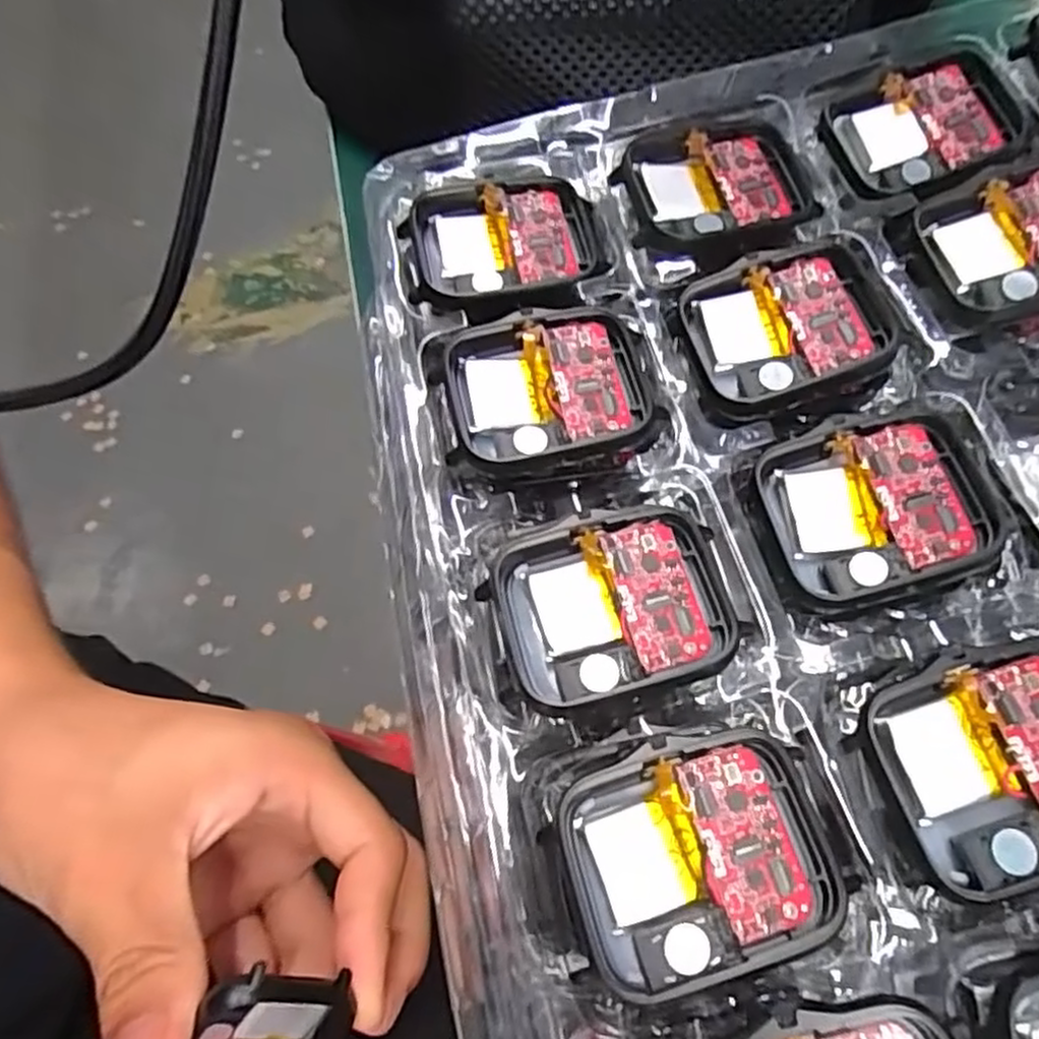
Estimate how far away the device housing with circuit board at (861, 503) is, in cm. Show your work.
Opposite edges: (765, 553), (997, 495)
True size ~ 4.8 cm
Size in the image = sqrt((997 - 765)**2 + (553 - 495)**2) = 239 px
Focal length ~ 740 px
Depth = focal length * true size / size in the image = 740 * 4.8 / 239 = 14.9 cm
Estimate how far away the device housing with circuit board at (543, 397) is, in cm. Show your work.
Opposite edges: (446, 457), (660, 405)
True size ~ 5.0 cm
Size in the image = sqrt((660 - 446)**2 + (457 - 405)**2) = 220 px
Depth = focal length * true size / size in the image = 740 * 5.0 / 220 = 16.8 cm
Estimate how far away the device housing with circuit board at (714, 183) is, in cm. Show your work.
Opposite edges: (633, 197), (790, 166)
True size ~ 4.1 cm
Size in the image = sqrt((790 - 633)**2 + (197 - 166)**2) = 160 px
Depth = focal length * true size / size in the image = 740 * 4.1 / 160 = 19.0 cm
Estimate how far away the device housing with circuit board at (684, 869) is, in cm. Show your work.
Opposite edges: (575, 909), (817, 820)
True size ~ 4.4 cm
Size in the image = sqrt((817 - 575)**2 + (909 - 820)**2) = 258 px
Depth = focal length * true size / size in the image = 740 * 4.4 / 258 = 12.6 cm
